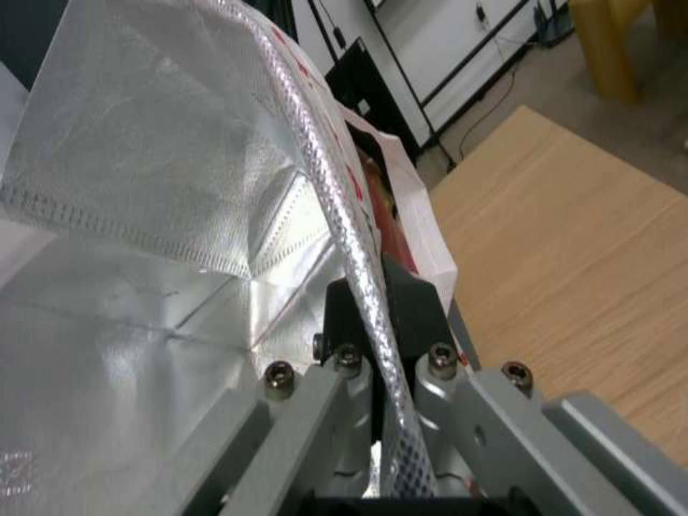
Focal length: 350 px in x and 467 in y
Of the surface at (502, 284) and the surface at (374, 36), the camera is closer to the surface at (502, 284).
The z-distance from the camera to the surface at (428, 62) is 2.53 meters.
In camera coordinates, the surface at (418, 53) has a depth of 2.50 meters.
